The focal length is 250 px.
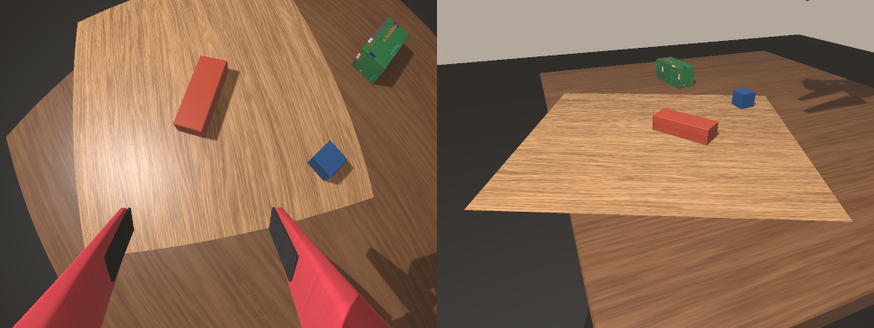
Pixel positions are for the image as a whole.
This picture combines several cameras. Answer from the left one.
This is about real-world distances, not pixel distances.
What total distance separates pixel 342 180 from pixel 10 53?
2.63 m

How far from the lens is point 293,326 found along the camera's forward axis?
28.9 cm

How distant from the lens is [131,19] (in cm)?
41.4

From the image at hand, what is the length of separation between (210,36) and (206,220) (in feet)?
0.96

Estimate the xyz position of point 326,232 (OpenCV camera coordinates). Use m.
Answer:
(0.148, 0.090, 0.311)

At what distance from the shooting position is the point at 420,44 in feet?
1.15

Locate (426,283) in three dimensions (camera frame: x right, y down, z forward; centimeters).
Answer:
(33.5, 18.7, 27.4)

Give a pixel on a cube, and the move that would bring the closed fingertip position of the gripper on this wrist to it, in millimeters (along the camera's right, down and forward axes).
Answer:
[326,160], offset (143, -29, 186)

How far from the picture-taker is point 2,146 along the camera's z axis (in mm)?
1384

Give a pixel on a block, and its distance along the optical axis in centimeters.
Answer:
(201, 97), 33.2 centimeters

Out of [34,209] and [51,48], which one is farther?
[51,48]

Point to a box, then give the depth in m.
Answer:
(379, 50), 0.301 m

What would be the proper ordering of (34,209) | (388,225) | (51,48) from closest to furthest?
(388,225) < (34,209) < (51,48)

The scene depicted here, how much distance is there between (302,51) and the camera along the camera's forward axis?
14.36 inches

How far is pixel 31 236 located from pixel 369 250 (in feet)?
5.55

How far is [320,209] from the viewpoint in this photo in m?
0.32

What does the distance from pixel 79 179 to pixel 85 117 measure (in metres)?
0.10

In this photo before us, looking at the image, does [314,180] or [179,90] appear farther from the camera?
[179,90]

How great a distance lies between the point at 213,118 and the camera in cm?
35.6

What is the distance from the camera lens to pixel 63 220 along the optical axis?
0.35 meters
